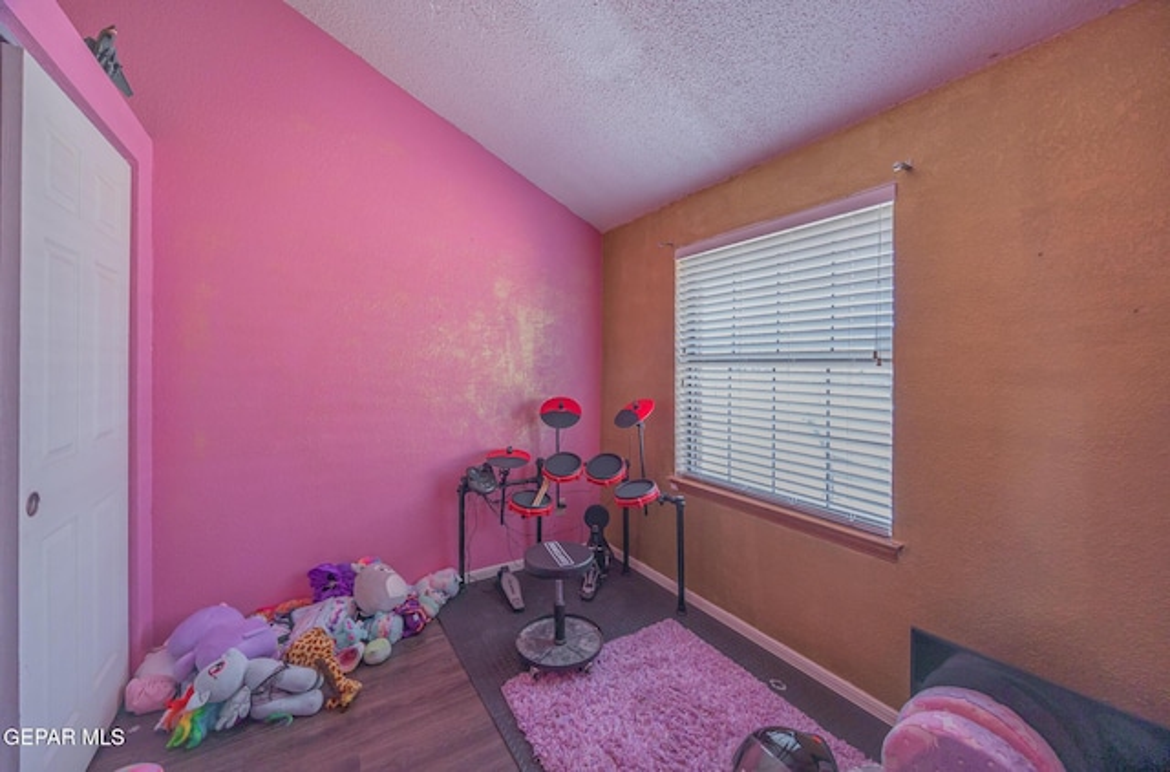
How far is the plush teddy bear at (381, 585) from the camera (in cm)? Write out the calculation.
Endpoints: (353, 588), (409, 588)
Actual size ≈ 29.1 cm
Size in the image = 409 - 353 = 56 px
Focal length ≈ 450 px
Distance from the camera = focal length · actual size / size in the image = 450 · 29.1 / 56 = 233.8 cm
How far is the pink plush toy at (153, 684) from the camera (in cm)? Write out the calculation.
Endpoints: (166, 649), (127, 711)
Actual size ≈ 29.5 cm
Size in the image = √((166 - 127)² + (711 - 649)²) = 73 px
Distance from the camera = focal length · actual size / size in the image = 450 · 29.5 / 73 = 181.8 cm
